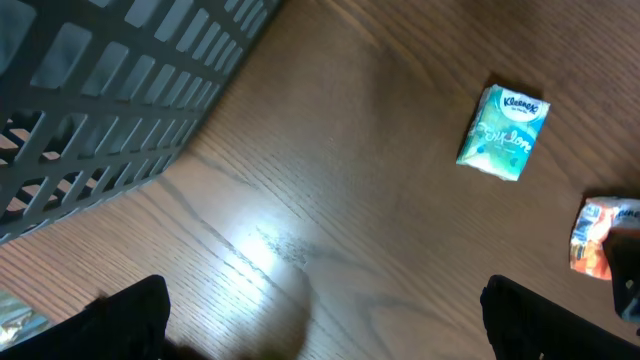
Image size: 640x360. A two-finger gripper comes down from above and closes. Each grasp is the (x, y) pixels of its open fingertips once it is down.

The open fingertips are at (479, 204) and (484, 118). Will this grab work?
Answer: No

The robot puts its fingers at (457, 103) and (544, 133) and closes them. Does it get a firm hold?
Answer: Yes

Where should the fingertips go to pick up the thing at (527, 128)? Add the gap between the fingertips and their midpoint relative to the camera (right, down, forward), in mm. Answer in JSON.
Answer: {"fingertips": [[474, 176], [505, 86]], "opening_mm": 88, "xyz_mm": [157, -46, 304]}

